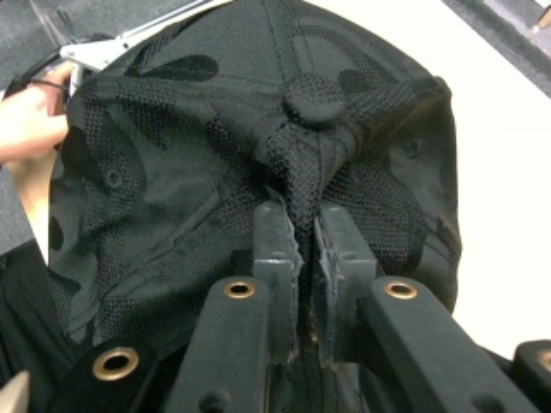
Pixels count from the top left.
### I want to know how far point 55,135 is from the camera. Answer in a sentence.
In this image, the depth of point 55,135 is roughly 32.8 cm.

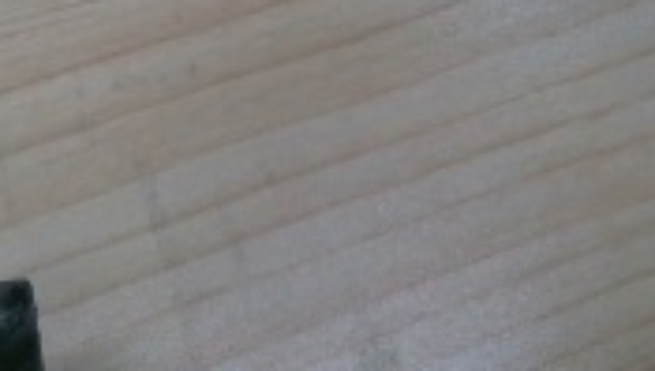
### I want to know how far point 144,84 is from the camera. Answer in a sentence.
In this image, the depth of point 144,84 is roughly 13.6 cm.

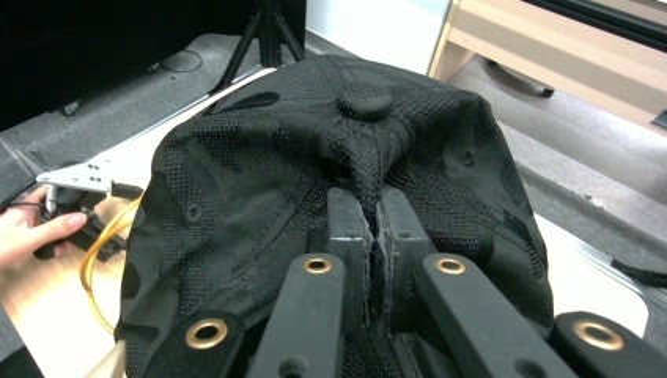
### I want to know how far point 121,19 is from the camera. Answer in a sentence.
In this image, the depth of point 121,19 is roughly 132.8 cm.

